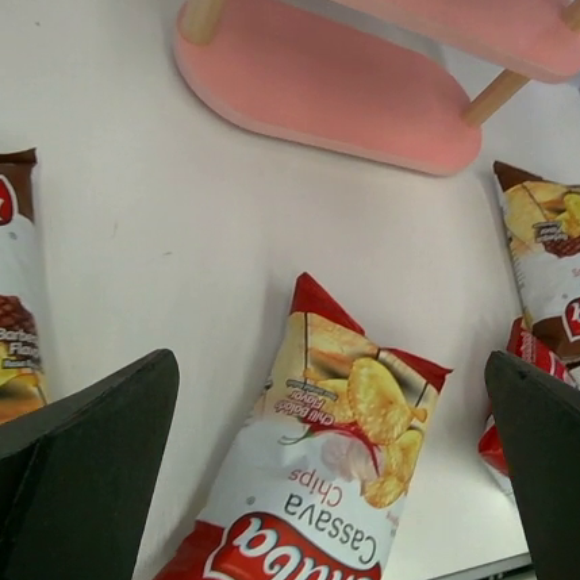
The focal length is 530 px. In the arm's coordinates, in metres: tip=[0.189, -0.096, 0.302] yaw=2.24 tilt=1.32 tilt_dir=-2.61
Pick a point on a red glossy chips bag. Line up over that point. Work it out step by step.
Red glossy chips bag: at (294, 532)
Where the gripper would land: (152, 467)
Error right in the picture ≈ 0.083 m
Error up in the picture ≈ -0.043 m
Picture right, in the arm's axes = (cos(yaw), sin(yaw)) = (cos(2.24), sin(2.24)) = (-0.620, 0.784)
Picture up, in the arm's axes = (-sin(yaw), cos(yaw)) = (-0.784, -0.620)
Move = error right × picture right + error up × picture up = 0.083 × (-0.620, 0.784) + (-0.043) × (-0.784, -0.620) = (-0.018, 0.092) m
Goal = tip + move = (0.189, -0.096) + (-0.018, 0.092) = (0.171, -0.004) m
Distance to move = √((-0.018)² + 0.092²) = 0.094 m
Lined up before the move (within 0.02 m)? 0.094 ≥ 0.02, so no
